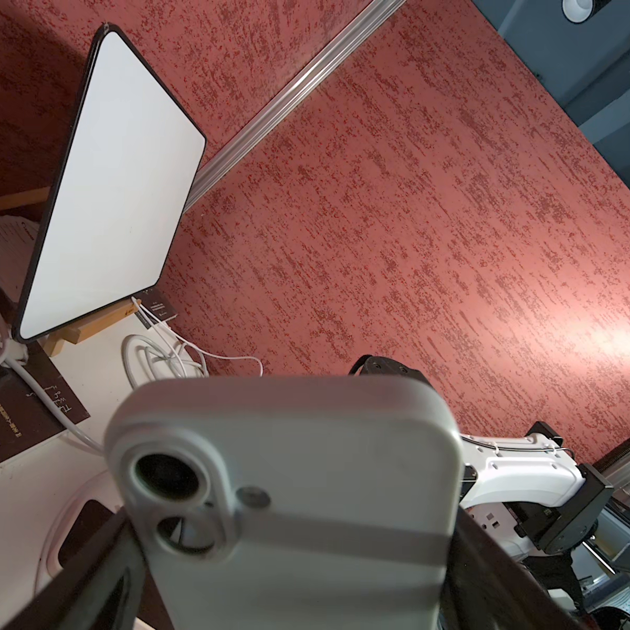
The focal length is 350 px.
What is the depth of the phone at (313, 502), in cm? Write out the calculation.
Physical size ~ 6.9 cm
Endpoints: (124, 502), (458, 502)
Apparent size = 458 - 124 = 334 px
Distance from the camera = focal length * physical size / apparent size = 350 * 6.9 / 334 = 7.2 cm
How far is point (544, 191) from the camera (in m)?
0.75
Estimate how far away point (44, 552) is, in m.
0.31
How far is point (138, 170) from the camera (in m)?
0.46
